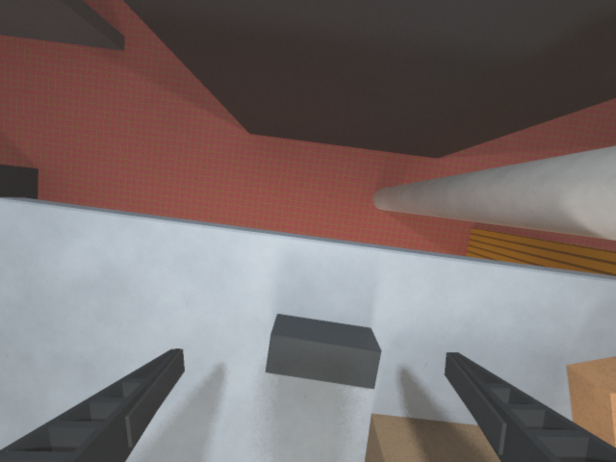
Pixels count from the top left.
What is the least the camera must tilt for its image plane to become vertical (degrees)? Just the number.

84

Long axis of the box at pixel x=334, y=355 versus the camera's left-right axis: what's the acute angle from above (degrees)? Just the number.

9

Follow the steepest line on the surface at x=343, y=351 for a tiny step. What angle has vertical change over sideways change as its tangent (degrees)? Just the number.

1

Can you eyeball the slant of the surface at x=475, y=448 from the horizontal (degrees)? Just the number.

90

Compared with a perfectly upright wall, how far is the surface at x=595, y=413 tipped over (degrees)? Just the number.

0

